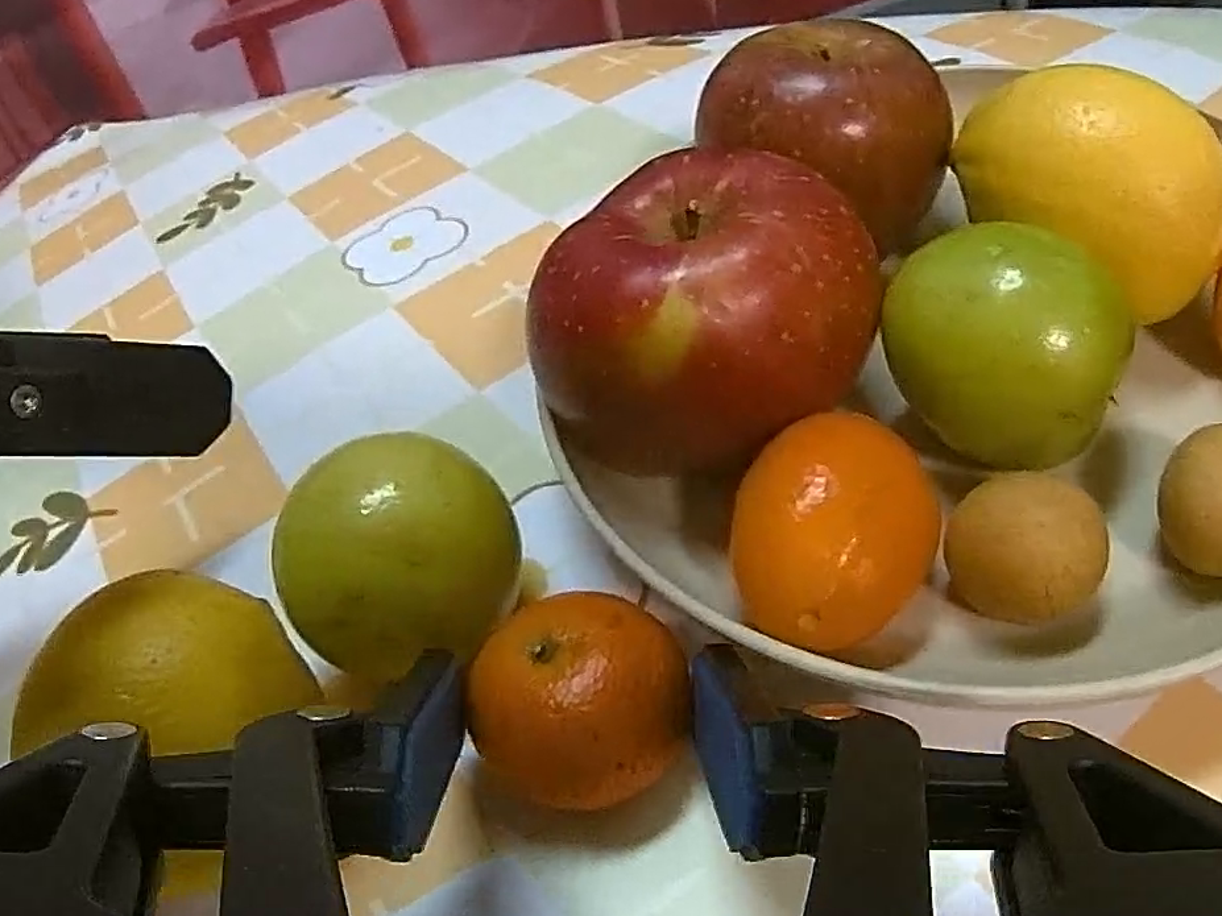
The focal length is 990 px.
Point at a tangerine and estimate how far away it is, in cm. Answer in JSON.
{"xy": [839, 518], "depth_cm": 15.2}
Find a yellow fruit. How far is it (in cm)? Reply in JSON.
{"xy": [1096, 156], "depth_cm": 17.0}
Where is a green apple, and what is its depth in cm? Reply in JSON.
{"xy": [1007, 334], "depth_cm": 15.6}
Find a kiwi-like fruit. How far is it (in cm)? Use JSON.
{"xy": [1220, 489], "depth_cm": 14.0}
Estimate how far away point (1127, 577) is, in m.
0.159
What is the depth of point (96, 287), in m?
0.357
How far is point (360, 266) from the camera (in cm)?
30.7
